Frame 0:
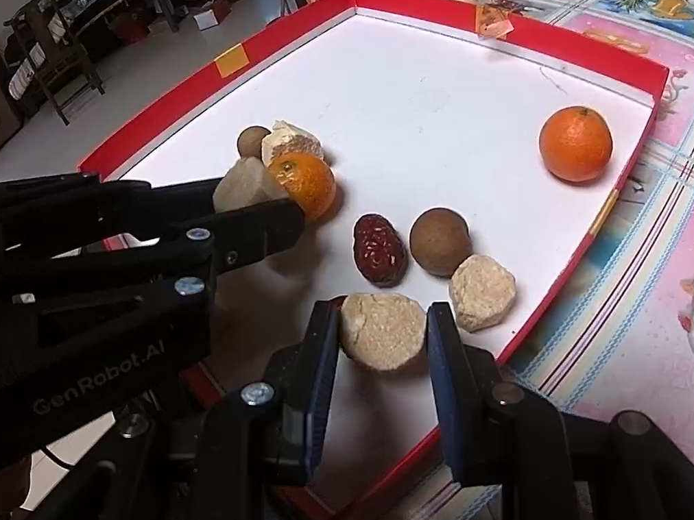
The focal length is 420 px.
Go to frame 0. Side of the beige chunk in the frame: right.
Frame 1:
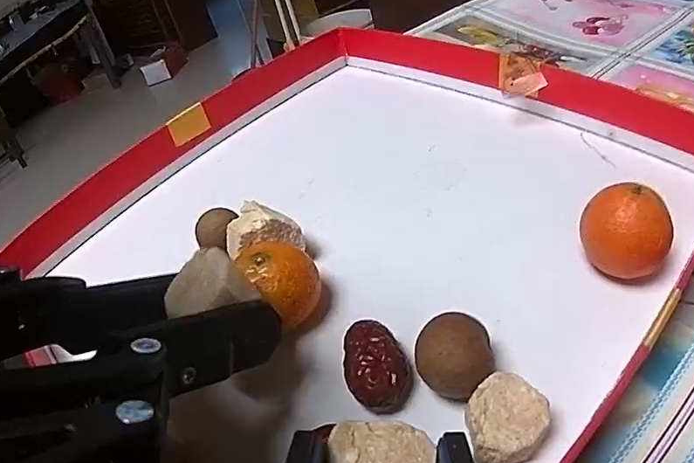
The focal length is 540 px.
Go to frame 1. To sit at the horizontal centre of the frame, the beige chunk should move left.
